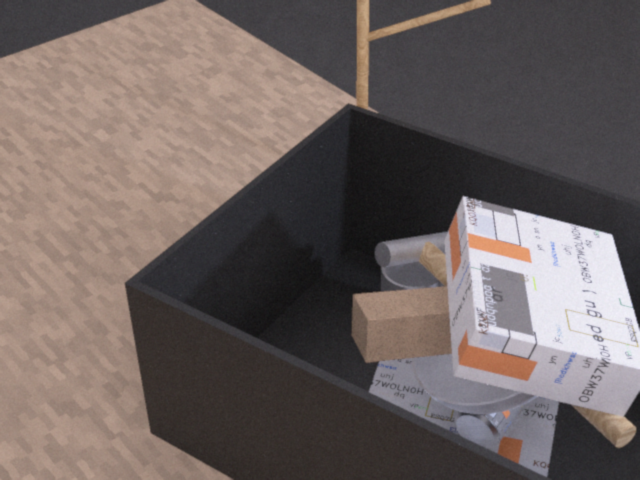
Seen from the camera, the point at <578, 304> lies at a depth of 1.01 m.
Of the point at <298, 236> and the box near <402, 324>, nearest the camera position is the box near <402, 324>.
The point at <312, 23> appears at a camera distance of 3.28 m.
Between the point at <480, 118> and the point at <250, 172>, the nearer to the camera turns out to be the point at <250, 172>.
